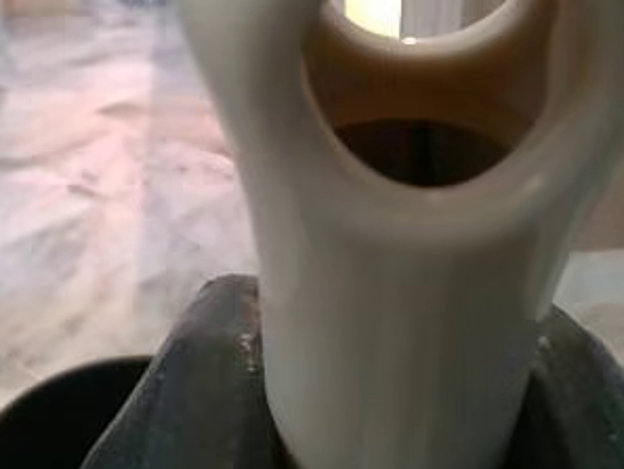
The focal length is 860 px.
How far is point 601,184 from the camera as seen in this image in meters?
0.062

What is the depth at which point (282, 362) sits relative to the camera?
0.064 metres

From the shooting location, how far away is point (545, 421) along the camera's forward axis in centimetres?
7.2

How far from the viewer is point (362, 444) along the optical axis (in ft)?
0.211

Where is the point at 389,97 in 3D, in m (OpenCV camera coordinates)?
(0.006, -0.010, 0.065)

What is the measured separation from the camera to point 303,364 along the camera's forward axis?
62 millimetres

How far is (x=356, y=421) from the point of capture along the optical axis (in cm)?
6.3

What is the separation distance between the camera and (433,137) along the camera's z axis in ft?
0.212

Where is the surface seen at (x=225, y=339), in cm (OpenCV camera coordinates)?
(-0.7, 0.9, 7.5)

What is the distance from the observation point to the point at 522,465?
0.241ft

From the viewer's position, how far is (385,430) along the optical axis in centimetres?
6.3
